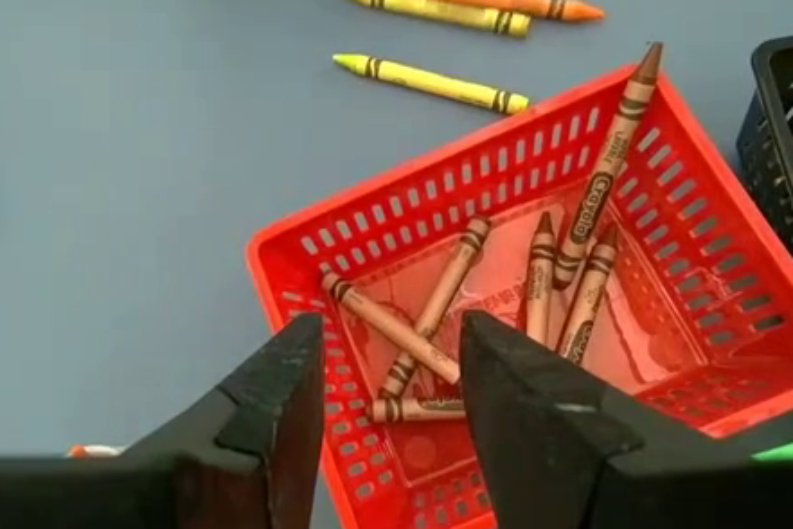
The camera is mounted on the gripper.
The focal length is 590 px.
To move toward the orange crayon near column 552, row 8, should the gripper go up or down in the image?
up
Imagine someone sliding the orange crayon over to the red tray near column 721, row 342. Right or left, in the image?
right
With respect to the image's vertical axis, is the red tray near column 721, row 342 displaced down or up from the orange crayon?
down
